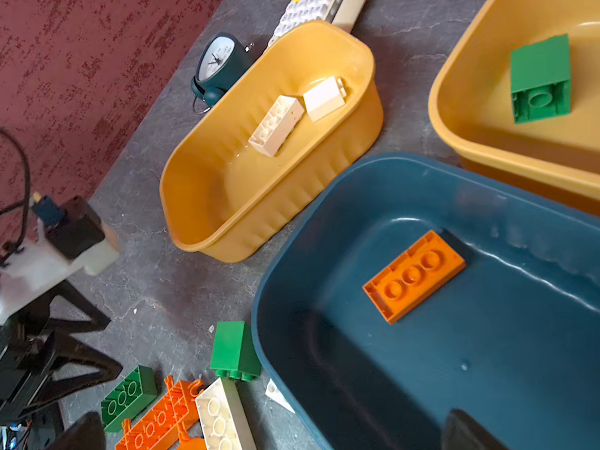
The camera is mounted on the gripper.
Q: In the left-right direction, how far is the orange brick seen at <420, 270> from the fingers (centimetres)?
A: For the orange brick seen at <420, 270>: 10.8 centimetres right.
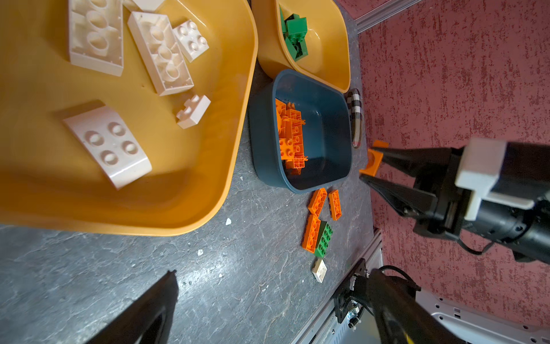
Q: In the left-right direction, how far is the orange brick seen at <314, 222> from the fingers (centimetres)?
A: For the orange brick seen at <314, 222>: 8.5 centimetres right.
